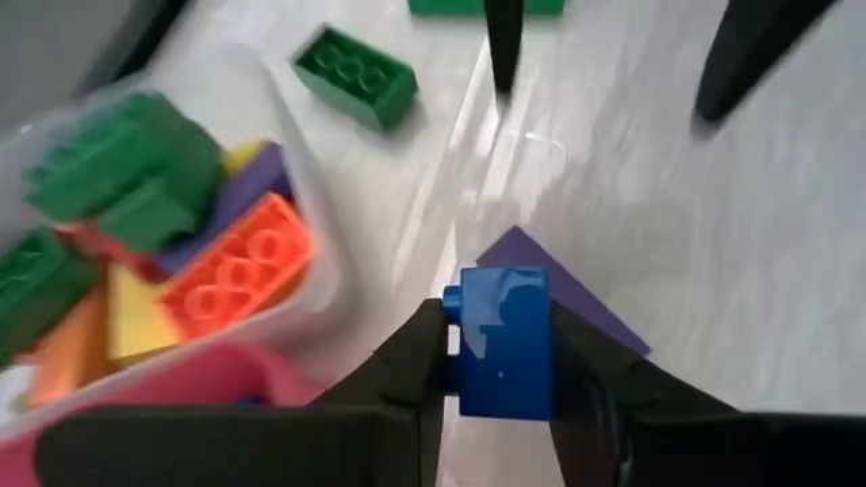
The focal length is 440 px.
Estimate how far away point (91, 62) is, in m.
0.278
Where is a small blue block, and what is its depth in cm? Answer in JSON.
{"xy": [497, 305], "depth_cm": 9.3}
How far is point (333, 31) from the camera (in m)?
0.239
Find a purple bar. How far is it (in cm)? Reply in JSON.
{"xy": [516, 250], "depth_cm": 19.4}
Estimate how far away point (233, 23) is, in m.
0.289
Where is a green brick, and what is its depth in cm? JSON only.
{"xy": [347, 72], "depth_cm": 23.6}
